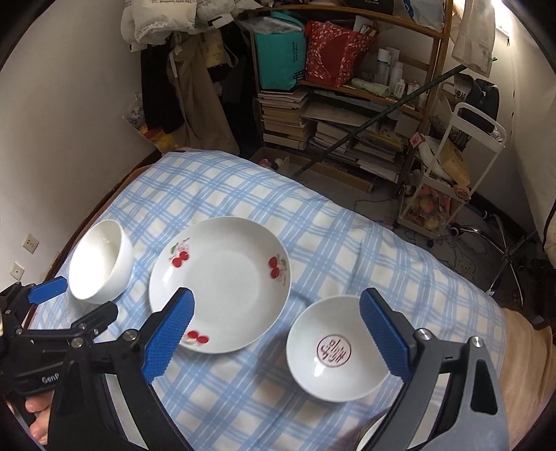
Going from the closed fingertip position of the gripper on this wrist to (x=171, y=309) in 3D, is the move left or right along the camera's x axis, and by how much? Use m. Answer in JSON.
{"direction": "left", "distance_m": 0.049}

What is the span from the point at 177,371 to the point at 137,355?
0.679 feet

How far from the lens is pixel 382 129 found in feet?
2.373

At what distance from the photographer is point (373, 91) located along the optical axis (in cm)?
58.2

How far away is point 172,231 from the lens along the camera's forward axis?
1.048 ft

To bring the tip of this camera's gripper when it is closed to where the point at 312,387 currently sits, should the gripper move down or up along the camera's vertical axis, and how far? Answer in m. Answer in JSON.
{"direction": "down", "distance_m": 0.116}

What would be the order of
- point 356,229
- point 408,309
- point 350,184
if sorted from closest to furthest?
1. point 408,309
2. point 356,229
3. point 350,184

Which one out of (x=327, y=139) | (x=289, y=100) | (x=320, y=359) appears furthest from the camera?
(x=327, y=139)

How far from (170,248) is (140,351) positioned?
0.249m

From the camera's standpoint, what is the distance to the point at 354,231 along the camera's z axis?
1.012ft

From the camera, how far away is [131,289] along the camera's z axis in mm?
258

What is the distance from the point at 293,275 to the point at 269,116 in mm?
800

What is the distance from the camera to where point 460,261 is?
0.677 meters

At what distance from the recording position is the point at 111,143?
797mm

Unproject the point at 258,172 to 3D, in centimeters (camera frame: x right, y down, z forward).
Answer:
(-3.7, -11.5, 41.0)

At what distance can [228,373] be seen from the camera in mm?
202

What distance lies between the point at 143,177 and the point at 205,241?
284 millimetres

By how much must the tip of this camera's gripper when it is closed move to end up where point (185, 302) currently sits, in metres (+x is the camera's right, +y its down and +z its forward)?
(-0.048, 0.001, -0.030)

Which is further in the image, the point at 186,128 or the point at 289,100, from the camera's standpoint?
the point at 186,128

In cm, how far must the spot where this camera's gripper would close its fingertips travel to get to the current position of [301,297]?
13.4

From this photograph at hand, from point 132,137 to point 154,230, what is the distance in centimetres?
95.1

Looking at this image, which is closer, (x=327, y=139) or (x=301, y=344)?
(x=301, y=344)

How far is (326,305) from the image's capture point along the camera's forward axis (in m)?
0.215

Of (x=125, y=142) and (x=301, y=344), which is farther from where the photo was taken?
(x=125, y=142)

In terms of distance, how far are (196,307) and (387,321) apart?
0.781 ft

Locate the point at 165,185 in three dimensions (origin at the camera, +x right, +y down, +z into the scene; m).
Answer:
(-0.227, -0.091, 0.387)

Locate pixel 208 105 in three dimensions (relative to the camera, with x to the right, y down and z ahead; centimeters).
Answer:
(-30.5, -55.4, 80.2)
